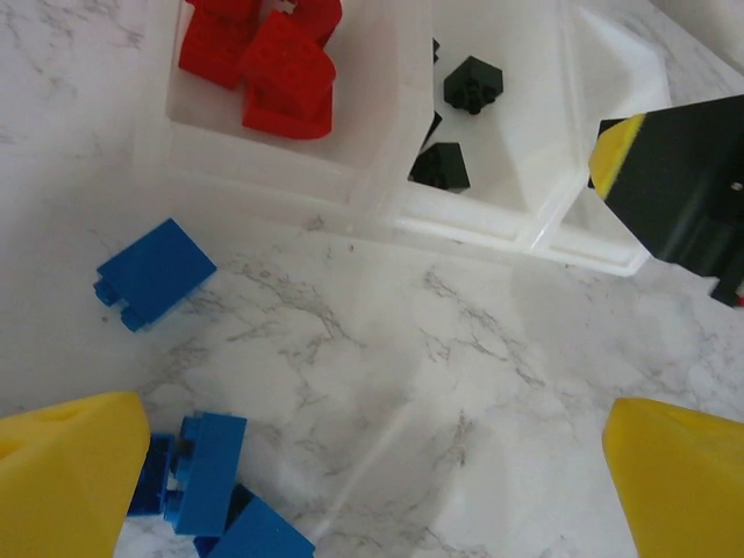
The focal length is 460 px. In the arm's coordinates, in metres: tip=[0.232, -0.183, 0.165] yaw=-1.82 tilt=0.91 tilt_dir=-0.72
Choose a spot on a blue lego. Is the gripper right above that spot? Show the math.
Blue lego: pixel (154, 273)
Spot straight below the gripper: (219, 405)
Offset right in the image ≈ -0.040 m
Offset up in the image ≈ 0.056 m
Image right, in the arm's axes = (cos(yaw), sin(yaw)) = (cos(-1.82), sin(-1.82)) = (-0.247, -0.969)
Image up, in the arm's axes = (-sin(yaw), cos(yaw)) = (0.969, -0.247)
Move = offset right × image right + offset up × image up = -0.040 × (-0.247, -0.969) + 0.056 × (0.969, -0.247) = (0.064, 0.025) m
New position = tip + move = (0.232, -0.183) + (0.064, 0.025) = (0.296, -0.158) m
Distance to move = √(0.064² + 0.025²) = 0.069 m
Lined up (within 0.02 m)? 0.069 ≥ 0.02, so no
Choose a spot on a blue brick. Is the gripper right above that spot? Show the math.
Blue brick: pixel (148, 500)
Spot straight below the gripper: (219, 405)
Offset right in the image ≈ -0.030 m
Offset up in the image ≈ -0.037 m
Image right, in the arm's axes = (cos(yaw), sin(yaw)) = (cos(-1.82), sin(-1.82)) = (-0.247, -0.969)
Image up, in the arm's axes = (-sin(yaw), cos(yaw)) = (0.969, -0.247)
Move = offset right × image right + offset up × image up = -0.030 × (-0.247, -0.969) + (-0.037) × (0.969, -0.247) = (-0.028, 0.038) m
New position = tip + move = (0.232, -0.183) + (-0.028, 0.038) = (0.204, -0.145) m
Distance to move = √((-0.028)² + 0.038²) = 0.047 m
Lined up (within 0.02 m)? 0.047 ≥ 0.02, so no
